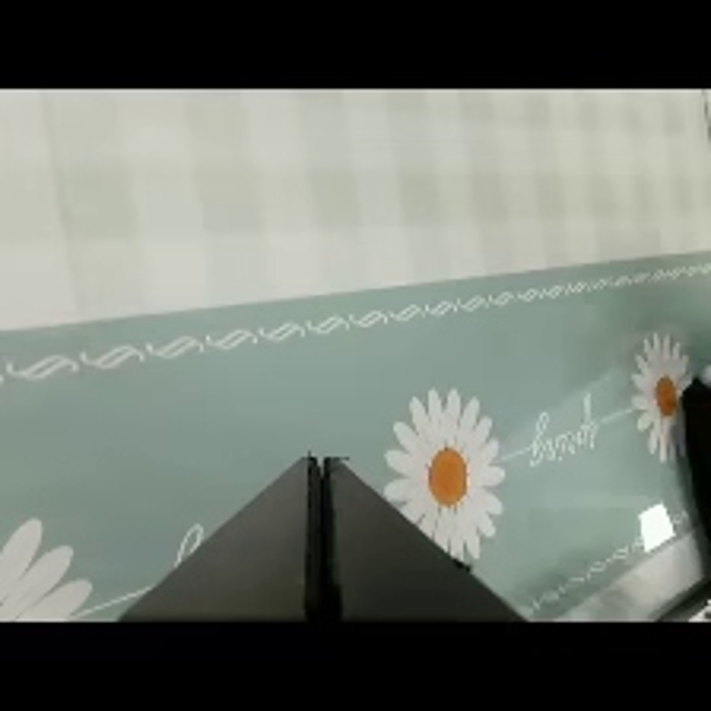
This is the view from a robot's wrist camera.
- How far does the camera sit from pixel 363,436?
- 18.2 in
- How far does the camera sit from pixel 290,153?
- 17.4 in
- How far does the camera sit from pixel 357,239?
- 18.5 in
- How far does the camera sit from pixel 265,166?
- 16.9 in
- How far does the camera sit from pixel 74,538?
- 13.6 in
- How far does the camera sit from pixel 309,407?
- 17.2 in
